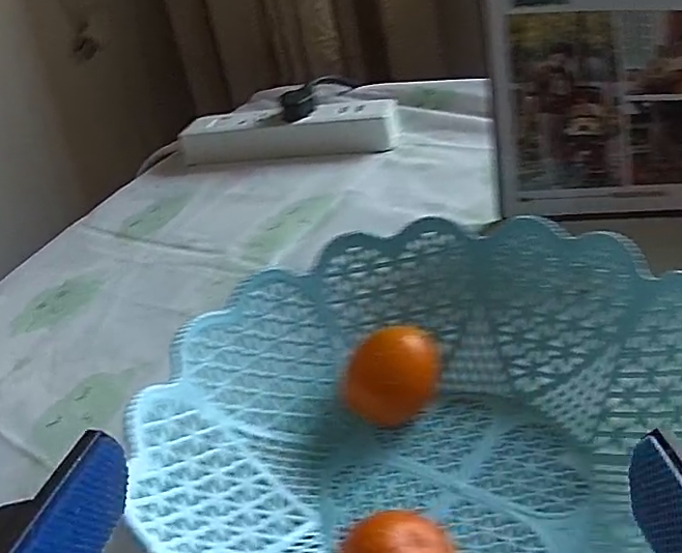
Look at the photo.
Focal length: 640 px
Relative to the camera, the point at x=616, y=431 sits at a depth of 22.5 cm.
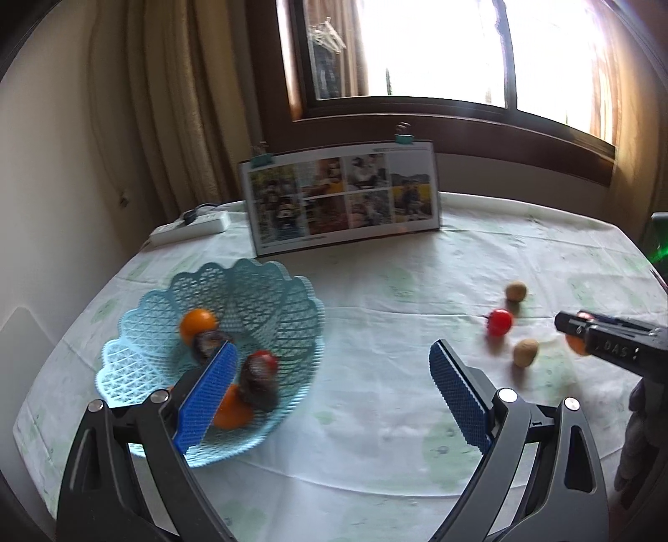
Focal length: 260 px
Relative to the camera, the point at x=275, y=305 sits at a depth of 24.8 cm.
